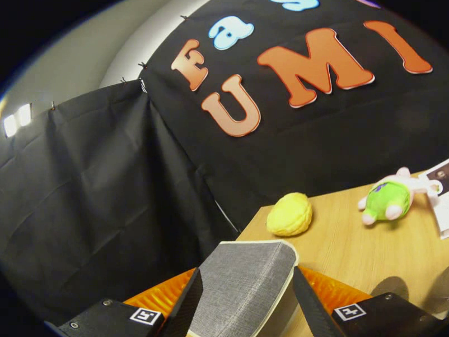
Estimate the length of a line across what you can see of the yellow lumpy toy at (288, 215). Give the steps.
True span ≈ 14.8 cm
Edge pixels: (267, 215), (312, 215)
Apparent span = 312 − 267 = 45 px
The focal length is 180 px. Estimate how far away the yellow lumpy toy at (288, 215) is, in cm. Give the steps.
Depth = focal length × true span / apparent span = 180 × 14.8 / 45 = 59.2 cm
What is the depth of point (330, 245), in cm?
45.9
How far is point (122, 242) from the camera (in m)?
0.745
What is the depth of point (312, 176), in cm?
79.0
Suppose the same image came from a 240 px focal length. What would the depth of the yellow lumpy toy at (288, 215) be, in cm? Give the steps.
Depth = focal length × true span / apparent span = 240 × 14.8 / 45 = 78.9 cm
